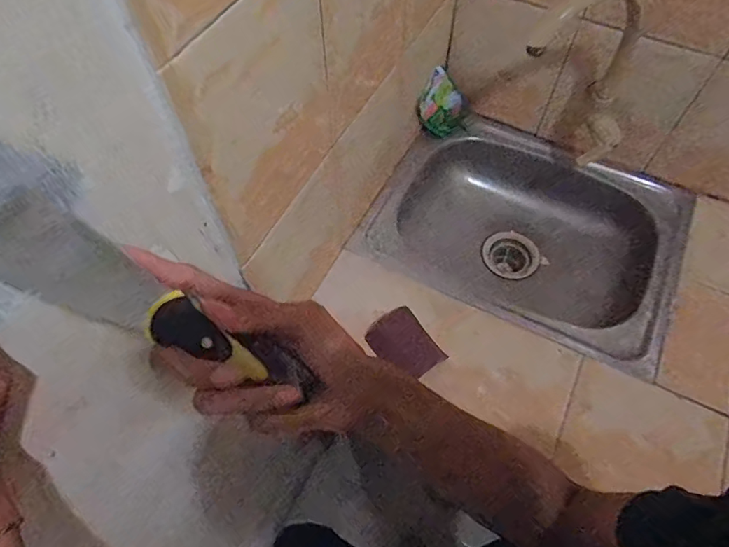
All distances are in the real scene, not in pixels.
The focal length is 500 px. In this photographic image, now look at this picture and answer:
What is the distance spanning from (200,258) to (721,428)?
0.691 metres

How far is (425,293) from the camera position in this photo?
781 mm

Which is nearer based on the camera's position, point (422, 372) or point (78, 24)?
point (78, 24)

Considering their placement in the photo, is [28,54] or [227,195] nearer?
[28,54]

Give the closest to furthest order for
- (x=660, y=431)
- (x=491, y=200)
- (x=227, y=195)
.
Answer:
(x=227, y=195) < (x=660, y=431) < (x=491, y=200)

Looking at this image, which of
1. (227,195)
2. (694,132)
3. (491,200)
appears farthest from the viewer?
(491,200)

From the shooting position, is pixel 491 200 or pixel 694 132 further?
pixel 491 200

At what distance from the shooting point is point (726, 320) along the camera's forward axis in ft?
2.419

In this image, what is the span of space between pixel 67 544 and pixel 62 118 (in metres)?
1.272

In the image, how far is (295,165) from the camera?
552mm

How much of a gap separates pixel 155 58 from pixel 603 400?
0.662 meters

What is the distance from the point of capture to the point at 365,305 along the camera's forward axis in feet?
2.546

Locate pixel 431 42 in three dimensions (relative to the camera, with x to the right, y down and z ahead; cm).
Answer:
(11.7, -40.8, 88.1)

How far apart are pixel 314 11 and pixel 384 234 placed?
16.72 inches

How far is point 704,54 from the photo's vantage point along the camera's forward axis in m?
0.702

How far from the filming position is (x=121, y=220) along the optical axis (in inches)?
14.23

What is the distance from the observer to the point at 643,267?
2.722ft

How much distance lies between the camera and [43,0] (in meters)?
0.248

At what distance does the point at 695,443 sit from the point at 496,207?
50.9 centimetres

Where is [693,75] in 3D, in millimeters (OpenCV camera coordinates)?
(490, -295, 744)

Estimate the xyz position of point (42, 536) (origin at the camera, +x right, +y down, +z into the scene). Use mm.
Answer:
(-742, 607, 1152)

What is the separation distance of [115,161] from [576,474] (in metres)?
0.625

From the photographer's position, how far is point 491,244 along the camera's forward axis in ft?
3.235
